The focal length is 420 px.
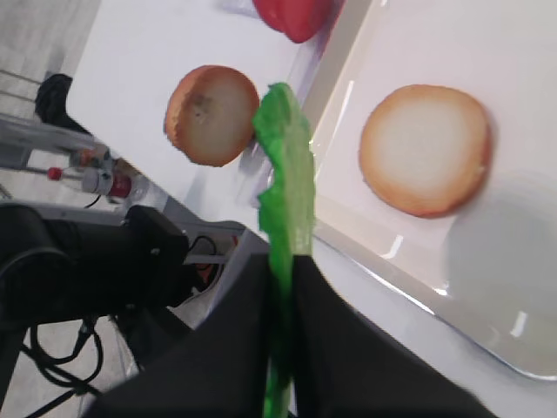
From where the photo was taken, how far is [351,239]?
0.35m

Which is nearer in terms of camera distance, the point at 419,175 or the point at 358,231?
the point at 419,175

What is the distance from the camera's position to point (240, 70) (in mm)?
463

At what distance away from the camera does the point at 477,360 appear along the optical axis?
11.29 inches

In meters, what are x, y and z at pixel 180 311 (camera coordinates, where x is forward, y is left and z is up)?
(1.704, 0.402, -0.461)

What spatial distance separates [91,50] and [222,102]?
15.44 inches

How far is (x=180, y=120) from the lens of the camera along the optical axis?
1.177ft

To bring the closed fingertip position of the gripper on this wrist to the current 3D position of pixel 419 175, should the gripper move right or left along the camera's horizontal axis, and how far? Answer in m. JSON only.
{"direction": "right", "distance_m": 0.100}

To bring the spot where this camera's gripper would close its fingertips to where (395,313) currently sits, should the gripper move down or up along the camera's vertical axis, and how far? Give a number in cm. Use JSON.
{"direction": "down", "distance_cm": 6.4}

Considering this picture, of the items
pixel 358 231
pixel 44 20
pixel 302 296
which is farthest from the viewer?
pixel 44 20

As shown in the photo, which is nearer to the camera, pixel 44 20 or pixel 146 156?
pixel 146 156

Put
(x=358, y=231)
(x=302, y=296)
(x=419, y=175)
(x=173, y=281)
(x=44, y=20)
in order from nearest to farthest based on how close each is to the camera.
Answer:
(x=302, y=296)
(x=419, y=175)
(x=358, y=231)
(x=173, y=281)
(x=44, y=20)

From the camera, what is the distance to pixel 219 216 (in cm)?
45.2

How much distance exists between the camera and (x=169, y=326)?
18.78 inches

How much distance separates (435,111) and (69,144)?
1218 mm

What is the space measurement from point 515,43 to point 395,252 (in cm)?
16.9

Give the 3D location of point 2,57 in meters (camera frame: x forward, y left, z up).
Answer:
(3.265, 2.129, 1.060)

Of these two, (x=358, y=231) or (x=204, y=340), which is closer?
(x=204, y=340)

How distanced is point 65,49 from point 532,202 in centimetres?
307.7

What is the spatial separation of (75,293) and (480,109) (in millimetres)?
397

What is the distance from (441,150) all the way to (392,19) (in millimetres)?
132

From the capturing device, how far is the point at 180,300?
62.97 inches

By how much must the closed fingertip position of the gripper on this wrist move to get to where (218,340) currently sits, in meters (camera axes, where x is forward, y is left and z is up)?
(-0.048, 0.010, 0.000)

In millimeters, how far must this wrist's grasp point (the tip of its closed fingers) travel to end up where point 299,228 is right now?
17

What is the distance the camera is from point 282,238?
0.11 metres

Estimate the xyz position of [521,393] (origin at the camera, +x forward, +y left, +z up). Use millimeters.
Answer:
(268, -151, -124)

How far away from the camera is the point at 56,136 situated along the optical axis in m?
1.23
